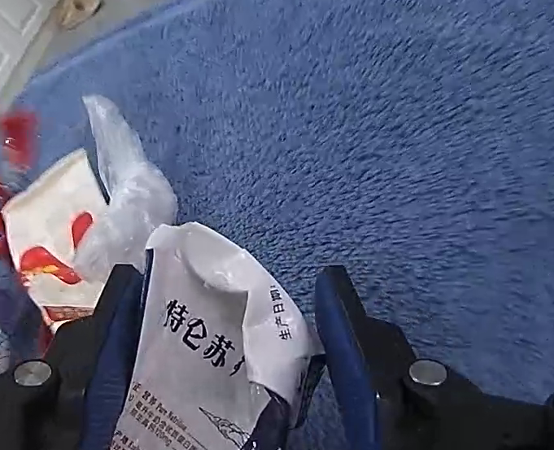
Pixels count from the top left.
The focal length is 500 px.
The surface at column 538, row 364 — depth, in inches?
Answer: approx. 5in
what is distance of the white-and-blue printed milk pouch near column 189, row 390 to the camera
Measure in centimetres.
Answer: approx. 11cm
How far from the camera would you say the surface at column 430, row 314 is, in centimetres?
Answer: approx. 14cm
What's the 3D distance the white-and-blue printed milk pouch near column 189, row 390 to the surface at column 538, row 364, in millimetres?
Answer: approx. 90mm
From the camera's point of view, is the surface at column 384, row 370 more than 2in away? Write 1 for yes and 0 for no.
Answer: 1
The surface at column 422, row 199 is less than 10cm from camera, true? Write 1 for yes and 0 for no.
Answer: 0
